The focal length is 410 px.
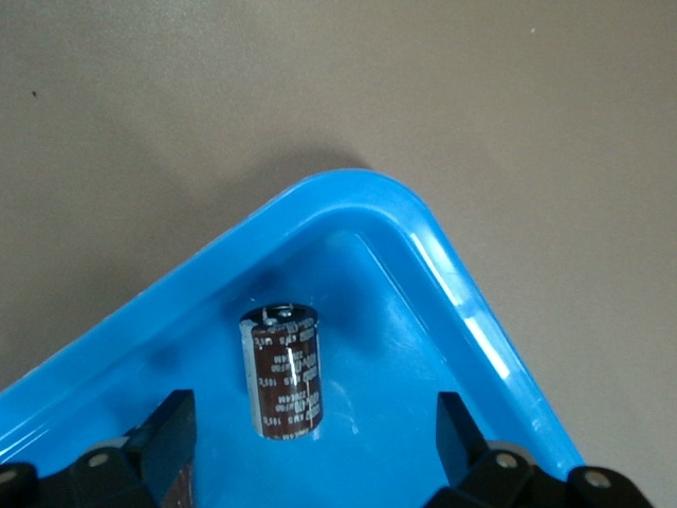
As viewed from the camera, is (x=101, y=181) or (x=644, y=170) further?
(x=644, y=170)

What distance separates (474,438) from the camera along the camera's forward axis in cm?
11.7

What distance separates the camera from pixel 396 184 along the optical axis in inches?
5.59

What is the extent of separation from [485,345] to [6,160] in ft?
0.637

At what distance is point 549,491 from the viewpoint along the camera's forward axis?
0.100 m

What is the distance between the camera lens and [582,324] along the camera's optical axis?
0.654ft

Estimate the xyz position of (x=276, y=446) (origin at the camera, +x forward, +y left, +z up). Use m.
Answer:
(0.189, 0.030, -0.087)

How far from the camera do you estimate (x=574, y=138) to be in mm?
180

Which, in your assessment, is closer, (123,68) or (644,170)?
(123,68)

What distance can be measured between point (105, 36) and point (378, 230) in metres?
0.123

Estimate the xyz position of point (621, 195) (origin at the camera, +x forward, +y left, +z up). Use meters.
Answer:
(0.188, -0.129, 0.029)

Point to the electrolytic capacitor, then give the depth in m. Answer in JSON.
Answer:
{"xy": [282, 369], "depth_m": 0.151}

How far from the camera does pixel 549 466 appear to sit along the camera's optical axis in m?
0.179

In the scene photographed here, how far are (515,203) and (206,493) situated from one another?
0.635 feet

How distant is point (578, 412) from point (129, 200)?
0.770ft

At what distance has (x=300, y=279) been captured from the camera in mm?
174

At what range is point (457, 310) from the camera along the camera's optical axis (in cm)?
15.5

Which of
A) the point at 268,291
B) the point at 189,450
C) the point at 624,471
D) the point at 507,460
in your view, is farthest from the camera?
the point at 624,471
